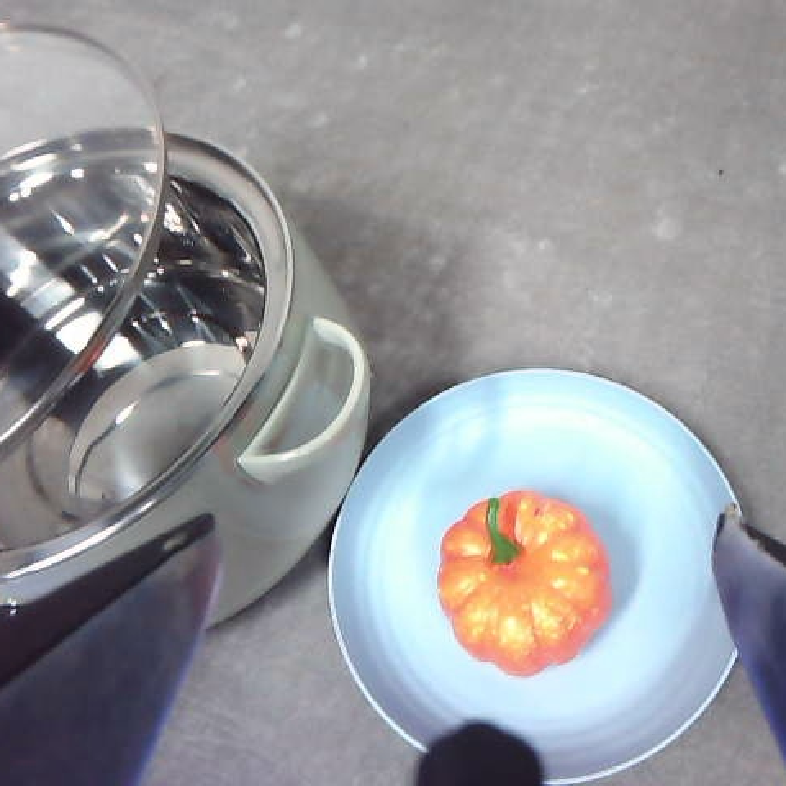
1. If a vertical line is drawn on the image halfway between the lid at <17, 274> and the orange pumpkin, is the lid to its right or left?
left
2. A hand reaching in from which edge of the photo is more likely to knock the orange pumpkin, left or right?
right
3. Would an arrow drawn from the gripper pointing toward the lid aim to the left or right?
left
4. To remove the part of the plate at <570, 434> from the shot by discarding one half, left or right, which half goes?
right
